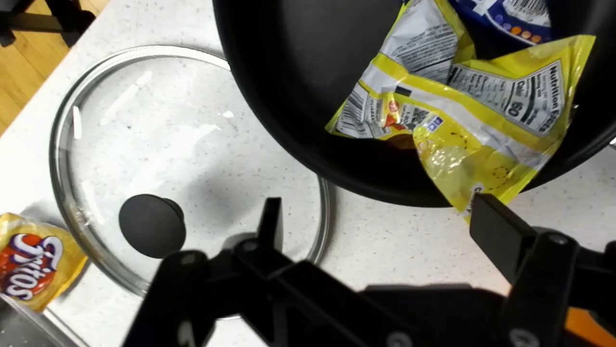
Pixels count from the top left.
Give me the range from the camera to pixel (37, 189).
a: 14.7 inches b: 5.3 inches c: 24.5 inches d: 8.8 inches
Answer:
a
Depth of the black pan at (308, 58) from the viewer?
a: 10.9 inches b: 15.9 inches
Answer:
a
please estimate depth for the yellow snack bag at (443, 99)
a: 4.0 inches b: 33.9 inches c: 16.6 inches d: 8.1 inches
Answer:
d
If you stretched a string from the black pan at (308, 58) straight to pixel (303, 36), how long would it be?
a: 1.3 inches b: 0.6 inches c: 2.6 inches
Answer:
b
Distance to pixel (383, 22) exceeds distance to pixel (383, 87) by how much?
a: 0.4 inches b: 0.8 inches c: 1.7 inches
Answer:
c
Depth to pixel (165, 59), please.
a: 6.2 inches b: 22.8 inches c: 11.9 inches d: 43.6 inches
Answer:
c
So which is further, pixel (303, 36) or pixel (66, 130)?
a: pixel (66, 130) b: pixel (303, 36)
Answer:
a
How far apart, point to point, are pixel (165, 59) and the yellow snack bag at (443, 99)?
a: 17.4 inches b: 4.8 inches c: 9.1 inches
Answer:
c
